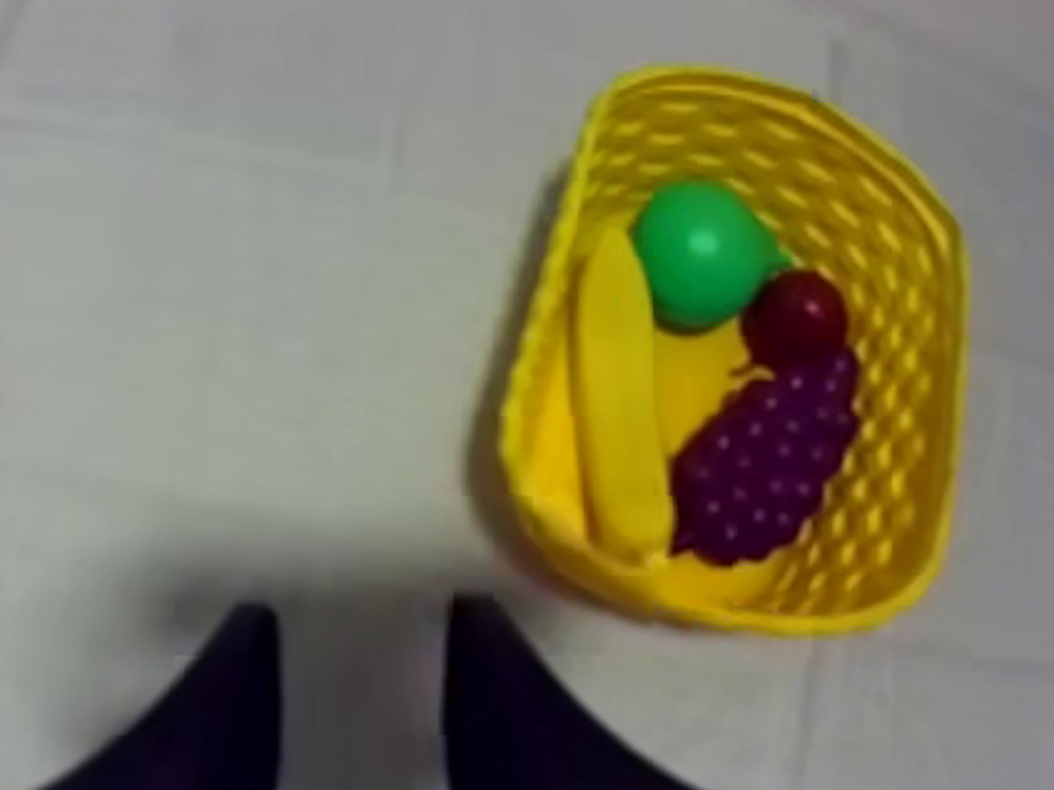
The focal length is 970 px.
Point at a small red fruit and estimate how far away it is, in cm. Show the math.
Pixel: (798, 312)
Opposite edges: (779, 275), (808, 361)
Apparent span = √((808 − 779)² + (361 − 275)²) = 91 px
True span ≈ 3.9 cm
Distance = focal length × true span ÷ apparent span = 970 × 3.9 ÷ 91 = 41.6 cm
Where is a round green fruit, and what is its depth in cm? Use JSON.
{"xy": [706, 250], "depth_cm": 38.9}
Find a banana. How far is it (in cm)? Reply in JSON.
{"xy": [619, 397], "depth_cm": 38.5}
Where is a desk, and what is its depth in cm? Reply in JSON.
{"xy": [237, 265], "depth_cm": 41.9}
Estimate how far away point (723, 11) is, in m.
0.491
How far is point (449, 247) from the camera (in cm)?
43.2
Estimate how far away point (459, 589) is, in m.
0.391
